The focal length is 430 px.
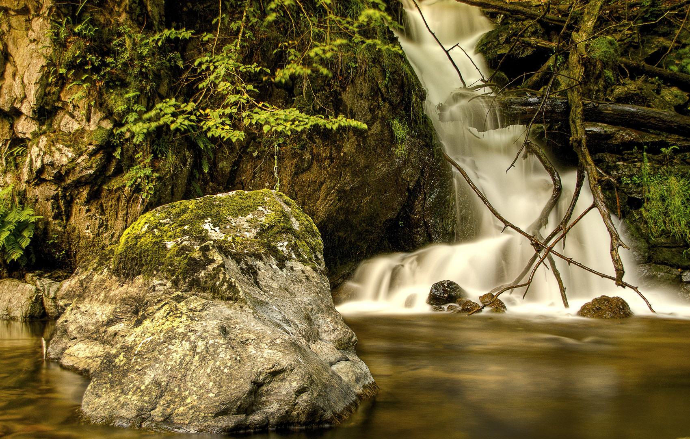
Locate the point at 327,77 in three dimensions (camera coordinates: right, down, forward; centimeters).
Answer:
(-27, -225, 687)

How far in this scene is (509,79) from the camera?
1048cm

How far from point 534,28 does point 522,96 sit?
3463 mm

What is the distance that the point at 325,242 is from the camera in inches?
292

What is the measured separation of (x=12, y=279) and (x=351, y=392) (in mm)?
5199

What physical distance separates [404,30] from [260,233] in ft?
26.6

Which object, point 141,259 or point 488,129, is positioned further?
point 488,129

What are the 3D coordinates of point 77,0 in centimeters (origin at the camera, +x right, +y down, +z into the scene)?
(-355, -291, 573)

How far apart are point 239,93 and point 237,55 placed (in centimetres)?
52

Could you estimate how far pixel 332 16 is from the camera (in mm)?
5750

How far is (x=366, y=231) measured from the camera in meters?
7.67

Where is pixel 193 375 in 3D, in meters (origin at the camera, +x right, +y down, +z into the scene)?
(-0.81, 0.83, 2.30)

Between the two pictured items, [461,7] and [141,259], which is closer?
[141,259]

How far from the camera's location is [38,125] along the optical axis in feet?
18.7

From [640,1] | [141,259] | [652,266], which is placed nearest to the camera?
[141,259]

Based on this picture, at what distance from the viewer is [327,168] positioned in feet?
22.9

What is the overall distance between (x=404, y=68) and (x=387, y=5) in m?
2.39

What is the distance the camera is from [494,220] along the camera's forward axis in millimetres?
8148

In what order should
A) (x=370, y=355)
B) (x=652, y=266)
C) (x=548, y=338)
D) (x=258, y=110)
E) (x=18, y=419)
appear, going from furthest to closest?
(x=652, y=266) → (x=258, y=110) → (x=548, y=338) → (x=370, y=355) → (x=18, y=419)

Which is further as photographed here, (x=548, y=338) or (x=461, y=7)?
(x=461, y=7)

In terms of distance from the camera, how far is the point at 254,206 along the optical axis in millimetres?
3979

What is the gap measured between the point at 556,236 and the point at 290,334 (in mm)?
6614

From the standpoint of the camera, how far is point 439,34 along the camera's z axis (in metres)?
11.2
